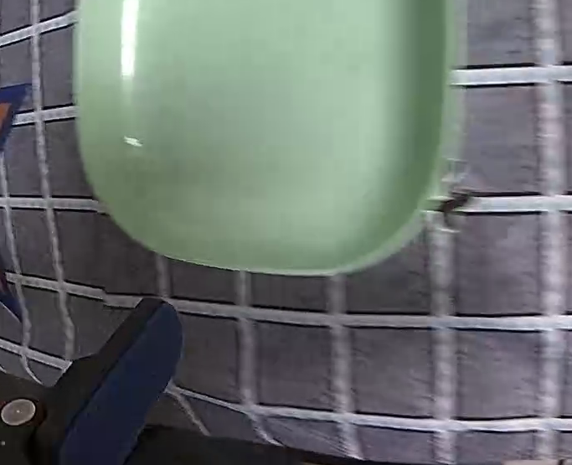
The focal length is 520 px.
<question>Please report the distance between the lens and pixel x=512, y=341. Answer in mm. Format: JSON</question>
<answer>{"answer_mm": 189}</answer>
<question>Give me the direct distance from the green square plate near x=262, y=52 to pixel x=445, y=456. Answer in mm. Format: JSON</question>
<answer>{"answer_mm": 191}</answer>
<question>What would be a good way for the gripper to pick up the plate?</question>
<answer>Pinch it gently by the rim and keep it level as it lifts.</answer>
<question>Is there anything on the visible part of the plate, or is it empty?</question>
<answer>It looks empty.</answer>
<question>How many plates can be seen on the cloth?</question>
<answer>There is one plate.</answer>
